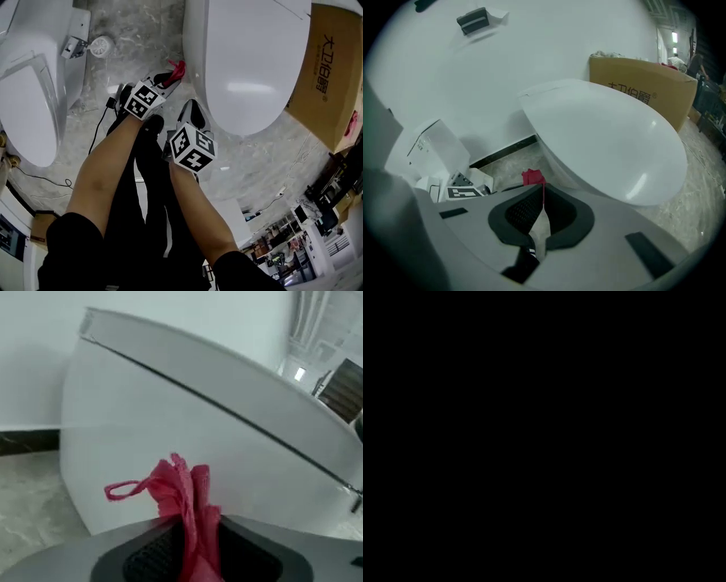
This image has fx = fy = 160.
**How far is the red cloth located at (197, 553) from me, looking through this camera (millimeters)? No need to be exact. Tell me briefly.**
It's about 91 mm away.

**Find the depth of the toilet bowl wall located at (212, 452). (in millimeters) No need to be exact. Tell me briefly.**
Somewhere near 159 mm.

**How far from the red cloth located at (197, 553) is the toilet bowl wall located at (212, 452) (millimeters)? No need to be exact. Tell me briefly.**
~93 mm

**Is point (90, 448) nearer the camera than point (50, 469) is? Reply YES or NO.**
YES

